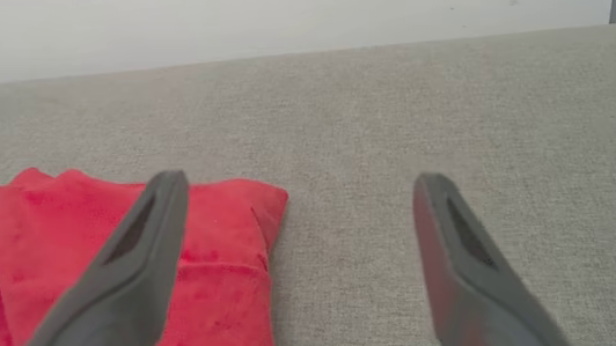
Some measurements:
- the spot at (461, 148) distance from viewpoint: 32.9 centimeters
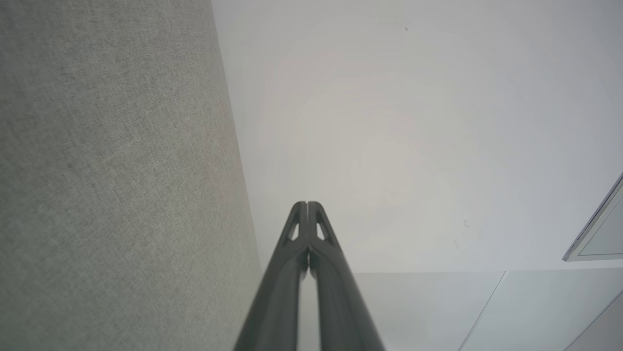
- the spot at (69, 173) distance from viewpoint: 13.1 centimeters
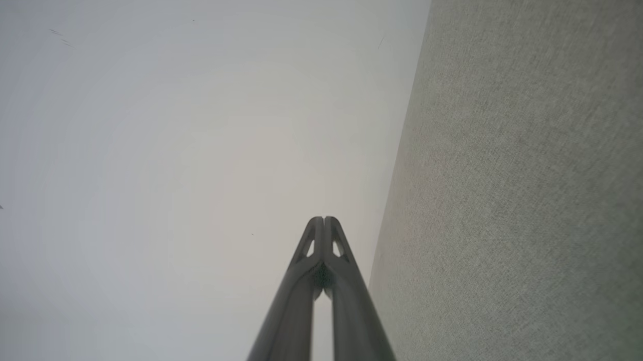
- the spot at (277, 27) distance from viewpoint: 46.6 centimeters
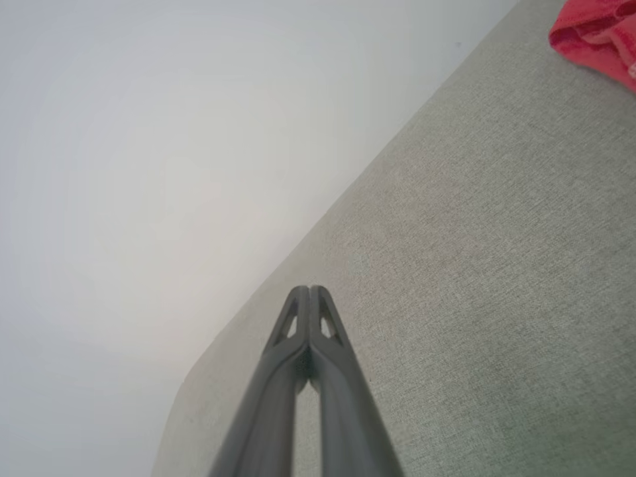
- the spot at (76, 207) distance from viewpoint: 49.7 centimeters
